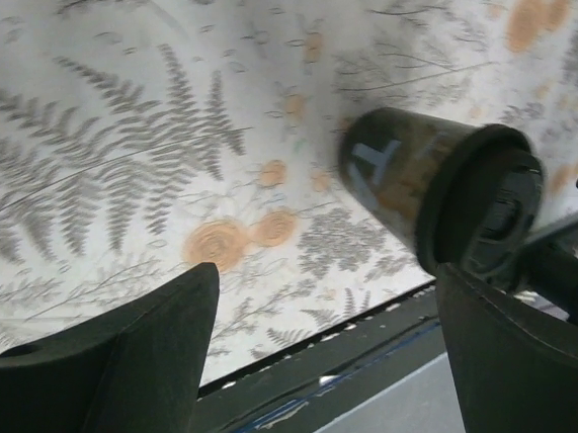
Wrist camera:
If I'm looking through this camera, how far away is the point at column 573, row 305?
459 mm

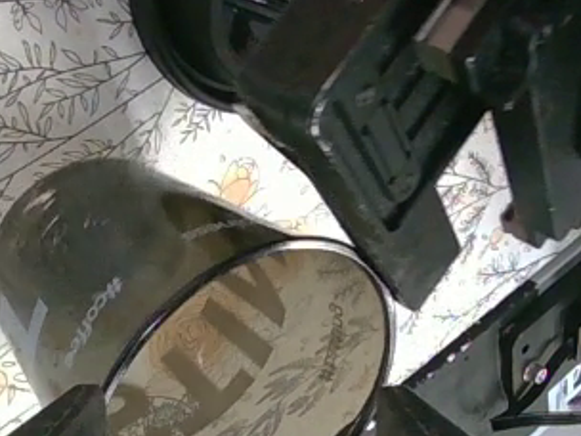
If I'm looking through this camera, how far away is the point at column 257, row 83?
125 mm

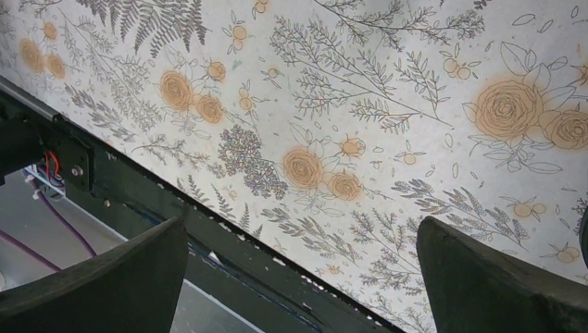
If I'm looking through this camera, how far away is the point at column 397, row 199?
332 mm

